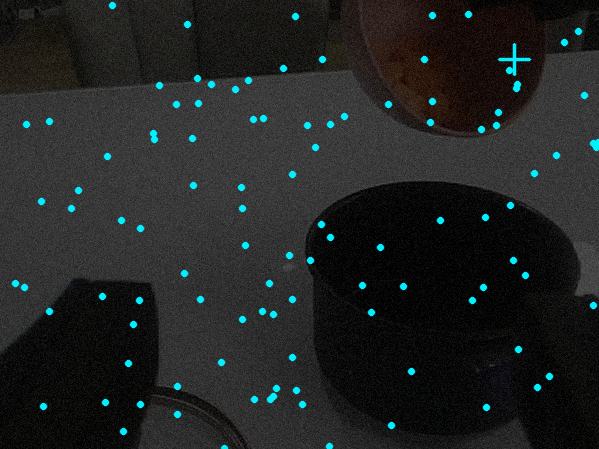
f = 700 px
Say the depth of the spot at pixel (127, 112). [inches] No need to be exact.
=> 34 inches.
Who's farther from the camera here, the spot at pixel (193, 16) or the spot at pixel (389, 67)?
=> The spot at pixel (193, 16).
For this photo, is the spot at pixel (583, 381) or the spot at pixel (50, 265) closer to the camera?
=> The spot at pixel (583, 381).
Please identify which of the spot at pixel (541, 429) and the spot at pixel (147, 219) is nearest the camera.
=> The spot at pixel (541, 429).
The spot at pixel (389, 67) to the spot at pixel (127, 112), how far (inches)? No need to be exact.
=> 20 inches.
